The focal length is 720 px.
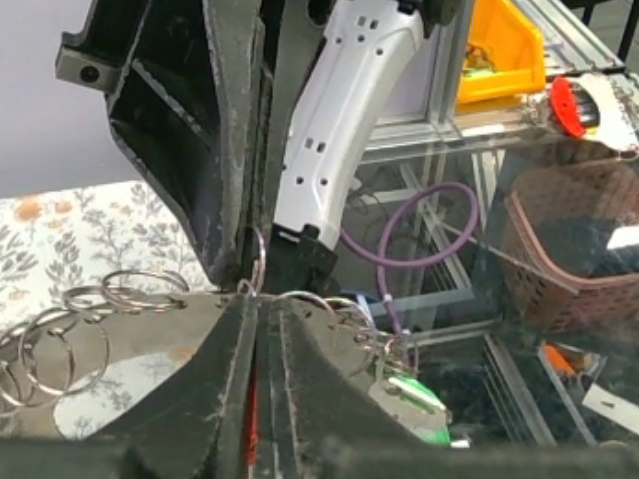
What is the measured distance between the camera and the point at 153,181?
20.7 centimetres

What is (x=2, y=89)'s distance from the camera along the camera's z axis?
742 mm

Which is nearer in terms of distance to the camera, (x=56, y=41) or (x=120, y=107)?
(x=120, y=107)

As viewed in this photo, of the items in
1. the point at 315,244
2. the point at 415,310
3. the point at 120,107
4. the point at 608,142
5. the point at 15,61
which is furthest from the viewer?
the point at 608,142

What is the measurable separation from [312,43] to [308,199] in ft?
1.09

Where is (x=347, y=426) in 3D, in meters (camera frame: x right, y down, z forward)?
(0.003, 0.021, 0.082)

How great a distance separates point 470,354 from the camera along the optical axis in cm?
64.8

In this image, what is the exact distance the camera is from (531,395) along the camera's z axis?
2.035 feet

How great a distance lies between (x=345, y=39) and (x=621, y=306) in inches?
14.63

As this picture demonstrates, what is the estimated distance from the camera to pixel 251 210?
18.0 cm

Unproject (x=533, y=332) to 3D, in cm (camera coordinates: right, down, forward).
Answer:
(19.4, 8.5, 66.8)

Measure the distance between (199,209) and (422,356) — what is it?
0.48m

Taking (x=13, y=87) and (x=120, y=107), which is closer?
(x=120, y=107)

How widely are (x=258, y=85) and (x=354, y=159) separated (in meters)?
0.37

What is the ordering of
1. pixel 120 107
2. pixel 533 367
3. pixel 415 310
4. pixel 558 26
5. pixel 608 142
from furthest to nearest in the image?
pixel 558 26, pixel 608 142, pixel 415 310, pixel 533 367, pixel 120 107

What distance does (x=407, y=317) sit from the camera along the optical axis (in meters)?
0.68

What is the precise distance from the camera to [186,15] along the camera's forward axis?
20.8cm

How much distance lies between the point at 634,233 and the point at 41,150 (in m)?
0.66

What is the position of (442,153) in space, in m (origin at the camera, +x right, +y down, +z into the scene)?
(0.144, -0.101, 0.855)

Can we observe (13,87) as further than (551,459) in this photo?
Yes

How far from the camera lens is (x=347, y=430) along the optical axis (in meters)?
0.08

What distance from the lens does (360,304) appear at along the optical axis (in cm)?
67.4

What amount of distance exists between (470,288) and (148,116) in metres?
0.53
